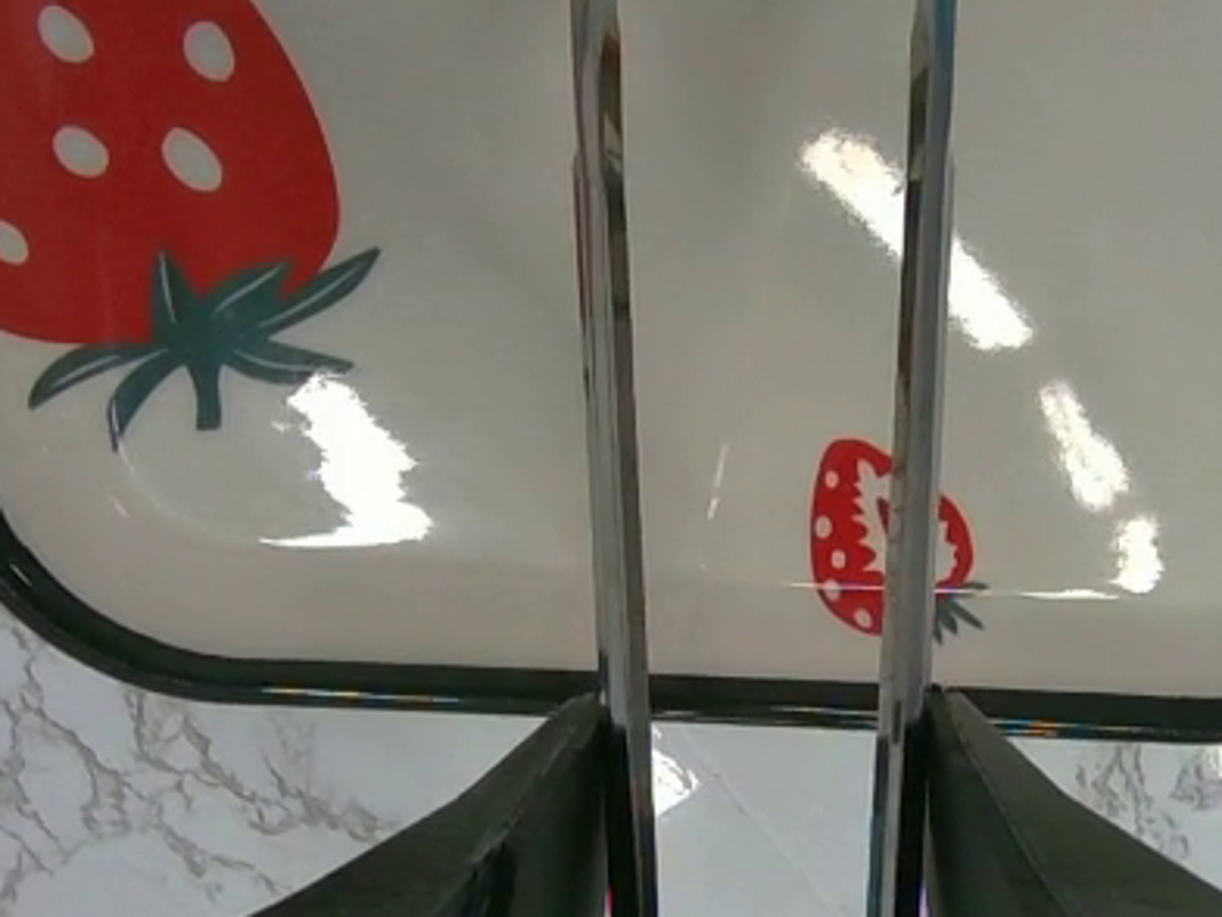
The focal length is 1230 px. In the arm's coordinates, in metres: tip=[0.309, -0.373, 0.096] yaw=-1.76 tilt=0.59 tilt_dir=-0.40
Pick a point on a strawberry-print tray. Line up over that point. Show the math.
Strawberry-print tray: pixel (229, 82)
Spot straight below the gripper: (707, 546)
Error right in the image ≈ -0.072 m
Error up in the image ≈ 0.080 m
Image right, in the arm's axes = (cos(yaw), sin(yaw)) = (cos(-1.76), sin(-1.76)) = (-0.188, -0.982)
Image up, in the arm's axes = (-sin(yaw), cos(yaw)) = (0.982, -0.188)
Move = error right × image right + error up × image up = -0.072 × (-0.188, -0.982) + 0.080 × (0.982, -0.188) = (0.092, 0.056) m
Goal = tip + move = (0.309, -0.373) + (0.092, 0.056) = (0.401, -0.317) m
Length of the move = √(0.092² + 0.056²) = 0.108 m
Already lined up (within 0.02 m)? 0.108 ≥ 0.02, so no
